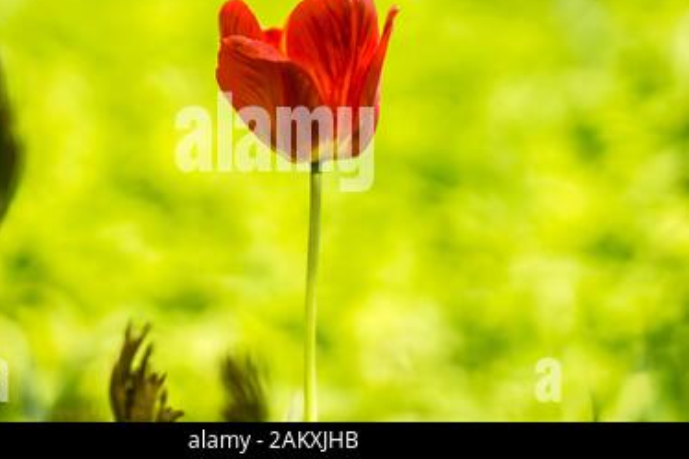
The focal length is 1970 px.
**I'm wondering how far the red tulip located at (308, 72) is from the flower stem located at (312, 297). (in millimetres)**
Roughly 86 mm

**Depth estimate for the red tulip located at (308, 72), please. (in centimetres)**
Roughly 75.5 cm

